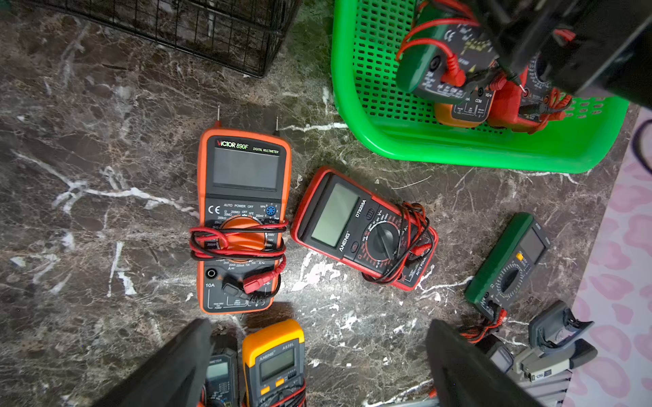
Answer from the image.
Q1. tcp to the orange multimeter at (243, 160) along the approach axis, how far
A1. It's 13.4 centimetres.

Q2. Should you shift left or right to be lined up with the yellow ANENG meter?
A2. That's left.

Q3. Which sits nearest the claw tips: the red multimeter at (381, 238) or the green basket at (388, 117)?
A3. It's the red multimeter.

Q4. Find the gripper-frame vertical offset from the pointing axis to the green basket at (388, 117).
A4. Go 4.9 centimetres up.

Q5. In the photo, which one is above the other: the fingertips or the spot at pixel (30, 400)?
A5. In the photo, the fingertips are above the spot at pixel (30, 400).

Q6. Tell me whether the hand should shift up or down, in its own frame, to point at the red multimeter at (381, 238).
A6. It's down in the gripper's frame.

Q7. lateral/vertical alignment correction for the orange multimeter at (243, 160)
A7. About 6.7 centimetres left and 2.8 centimetres up.

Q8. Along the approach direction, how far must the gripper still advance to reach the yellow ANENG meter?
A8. 9.2 centimetres along the approach axis.

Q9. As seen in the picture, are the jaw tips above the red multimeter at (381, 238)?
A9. No.

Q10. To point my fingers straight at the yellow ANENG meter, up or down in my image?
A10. Direction: down.

